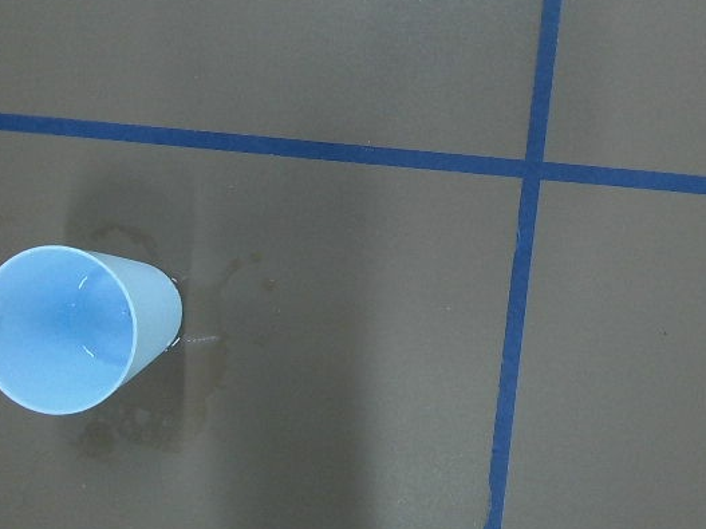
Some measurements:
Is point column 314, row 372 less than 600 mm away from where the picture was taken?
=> yes
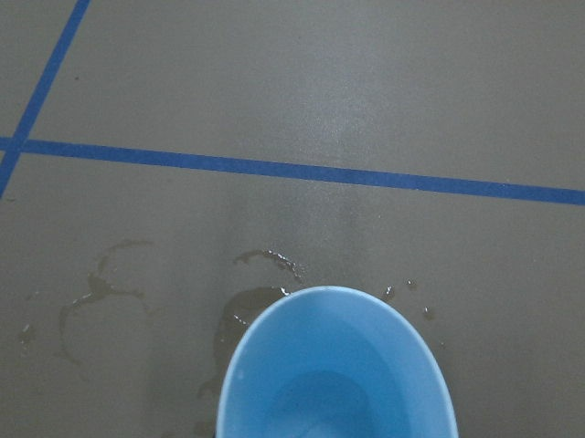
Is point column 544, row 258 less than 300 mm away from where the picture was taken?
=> yes
